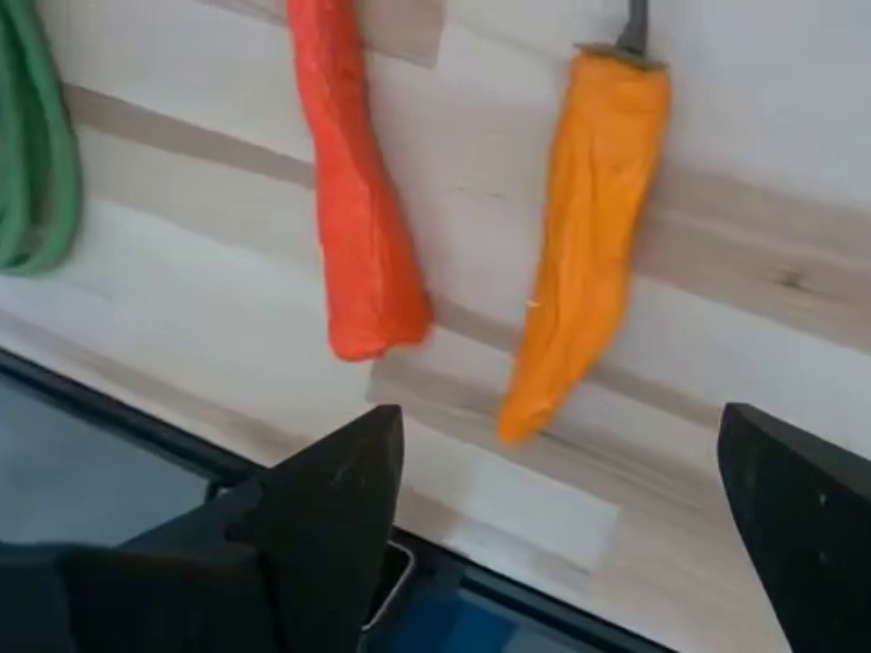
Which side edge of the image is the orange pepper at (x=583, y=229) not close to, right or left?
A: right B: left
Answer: B
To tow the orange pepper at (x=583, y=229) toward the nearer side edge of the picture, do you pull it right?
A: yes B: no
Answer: A
